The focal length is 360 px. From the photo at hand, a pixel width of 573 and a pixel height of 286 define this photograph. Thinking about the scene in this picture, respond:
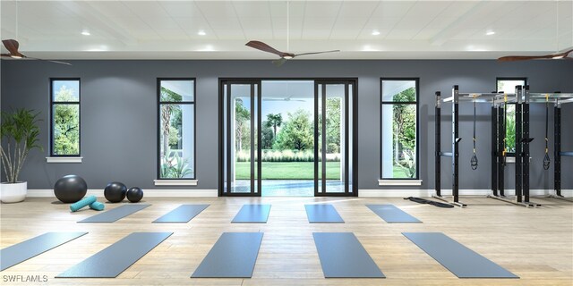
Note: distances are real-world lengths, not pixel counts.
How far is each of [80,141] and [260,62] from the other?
3.65m

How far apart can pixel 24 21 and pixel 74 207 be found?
276 centimetres

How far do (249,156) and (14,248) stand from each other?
3.97 m

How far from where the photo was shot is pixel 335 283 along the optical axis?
2539 millimetres

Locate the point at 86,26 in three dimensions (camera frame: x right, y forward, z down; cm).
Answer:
(-296, 532, -173)

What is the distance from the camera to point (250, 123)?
6781 mm

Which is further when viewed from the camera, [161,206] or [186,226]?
[161,206]

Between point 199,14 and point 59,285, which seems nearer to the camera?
point 59,285

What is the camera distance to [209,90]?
6691 mm

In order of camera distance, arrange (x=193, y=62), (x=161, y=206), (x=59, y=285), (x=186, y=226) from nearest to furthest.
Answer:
(x=59, y=285) < (x=186, y=226) < (x=161, y=206) < (x=193, y=62)

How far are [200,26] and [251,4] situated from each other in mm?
1224

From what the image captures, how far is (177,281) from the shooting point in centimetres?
257

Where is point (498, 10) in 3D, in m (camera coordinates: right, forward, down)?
(2.72, 4.62, -1.71)

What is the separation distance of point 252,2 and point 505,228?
4039 millimetres

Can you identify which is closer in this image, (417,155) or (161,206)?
(161,206)

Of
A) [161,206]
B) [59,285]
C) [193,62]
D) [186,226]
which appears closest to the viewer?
[59,285]

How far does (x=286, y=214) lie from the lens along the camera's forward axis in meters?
4.96

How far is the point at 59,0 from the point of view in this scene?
4.36 meters

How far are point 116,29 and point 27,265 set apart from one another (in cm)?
377

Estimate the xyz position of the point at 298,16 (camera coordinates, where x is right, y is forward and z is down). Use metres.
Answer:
(0.17, 4.97, -1.75)

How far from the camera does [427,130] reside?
261 inches

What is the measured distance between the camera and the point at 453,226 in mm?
4281

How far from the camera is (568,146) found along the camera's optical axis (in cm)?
659
